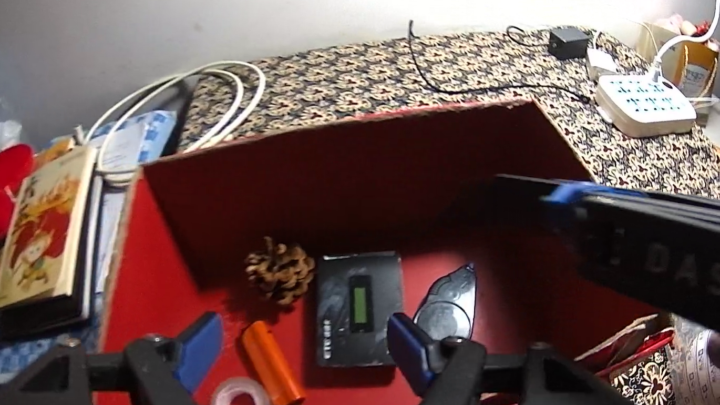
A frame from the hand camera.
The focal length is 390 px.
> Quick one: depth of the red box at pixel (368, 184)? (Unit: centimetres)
It's roughly 28.2 cm from the lens.
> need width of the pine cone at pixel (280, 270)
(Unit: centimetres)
It measures about 4.7 cm.
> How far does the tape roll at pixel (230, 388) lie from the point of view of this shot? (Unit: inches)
It's roughly 10.2 in from the lens.
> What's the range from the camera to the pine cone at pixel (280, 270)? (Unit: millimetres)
It's roughly 290 mm from the lens.
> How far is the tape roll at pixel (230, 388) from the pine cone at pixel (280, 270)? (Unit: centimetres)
9.6 cm
